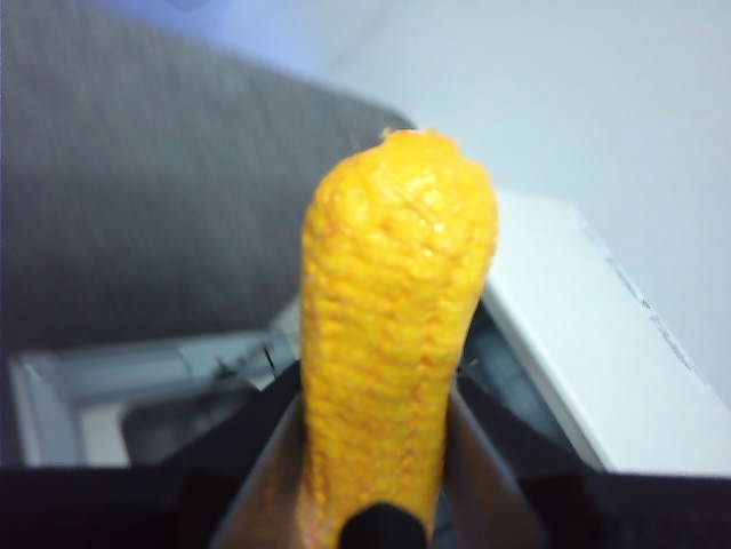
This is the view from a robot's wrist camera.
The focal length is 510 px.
Which is the far one, the spot at <37, 359> or the spot at <194, 336>? Reply in plain English. Answer: That's the spot at <194, 336>.
Distance from the spot at <599, 394> to the spot at <194, 336>? Reply in plain English. Answer: About 0.268 meters.
please estimate depth for the spot at <505, 219>
Reply in plain English. Answer: 0.322 meters, roughly.
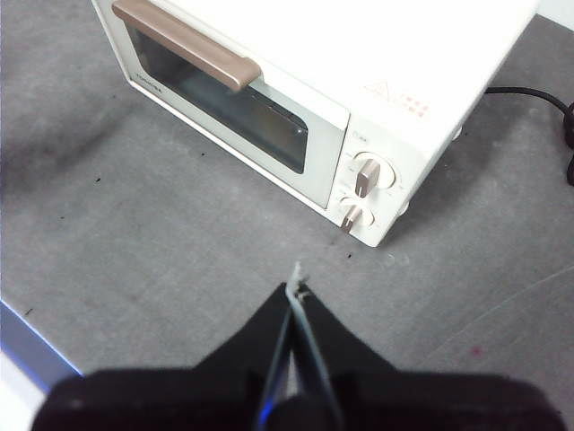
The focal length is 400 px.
Which is the far one, the spot at <27, 303> or the spot at <352, 66>? Reply in plain English. Answer: That's the spot at <27, 303>.
Distance from the spot at <521, 236> to the spot at <352, 66>? Reply in plain English. Answer: About 0.310 meters.
please estimate depth for the spot at <521, 236>
Reply in plain English. Answer: 0.470 meters, roughly.
